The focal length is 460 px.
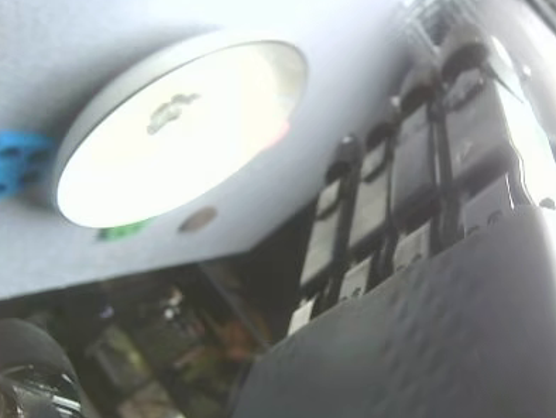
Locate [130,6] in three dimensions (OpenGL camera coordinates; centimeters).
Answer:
(-6.6, 9.2, -22.2)

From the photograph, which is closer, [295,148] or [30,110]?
[30,110]

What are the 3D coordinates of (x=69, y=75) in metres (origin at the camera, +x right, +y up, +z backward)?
(-0.101, 0.065, -0.242)

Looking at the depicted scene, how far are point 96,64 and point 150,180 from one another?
0.411 feet

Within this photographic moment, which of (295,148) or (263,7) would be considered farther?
(295,148)

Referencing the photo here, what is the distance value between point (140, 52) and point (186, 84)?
4.1 centimetres

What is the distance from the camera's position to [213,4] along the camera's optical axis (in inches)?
10.03

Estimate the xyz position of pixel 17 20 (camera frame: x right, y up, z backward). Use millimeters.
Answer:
(-101, 74, -195)

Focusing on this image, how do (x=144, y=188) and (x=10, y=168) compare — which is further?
(x=144, y=188)

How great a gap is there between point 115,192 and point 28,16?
152 mm

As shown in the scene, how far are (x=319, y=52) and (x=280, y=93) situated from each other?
0.066m

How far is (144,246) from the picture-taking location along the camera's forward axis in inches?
21.32

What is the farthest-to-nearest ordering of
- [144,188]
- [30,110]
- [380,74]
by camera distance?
[380,74] → [144,188] → [30,110]

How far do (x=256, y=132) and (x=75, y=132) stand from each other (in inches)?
6.33

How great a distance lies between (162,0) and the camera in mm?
230

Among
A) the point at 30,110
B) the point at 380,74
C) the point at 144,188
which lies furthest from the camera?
the point at 380,74

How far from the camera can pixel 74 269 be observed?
1.576 feet

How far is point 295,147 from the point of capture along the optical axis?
54.6cm

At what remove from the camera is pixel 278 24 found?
0.307 metres

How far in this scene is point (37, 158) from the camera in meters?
0.275

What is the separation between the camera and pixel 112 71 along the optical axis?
0.256m

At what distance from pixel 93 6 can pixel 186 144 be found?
152 mm

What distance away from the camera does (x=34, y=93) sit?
9.41 inches
